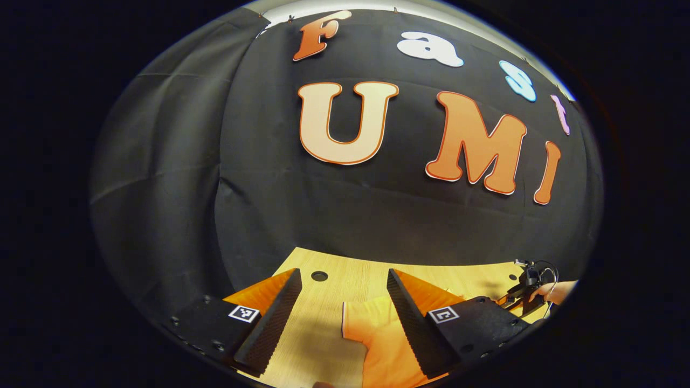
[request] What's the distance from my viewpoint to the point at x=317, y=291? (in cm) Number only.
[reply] 43.9
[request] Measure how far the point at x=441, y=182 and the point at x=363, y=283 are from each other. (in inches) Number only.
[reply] 17.1
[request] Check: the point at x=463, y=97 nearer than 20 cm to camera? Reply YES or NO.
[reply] NO
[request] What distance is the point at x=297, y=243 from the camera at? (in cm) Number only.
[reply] 65.4
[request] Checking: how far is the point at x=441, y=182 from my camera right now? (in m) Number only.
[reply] 0.464
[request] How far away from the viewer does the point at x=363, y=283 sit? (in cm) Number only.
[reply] 49.7
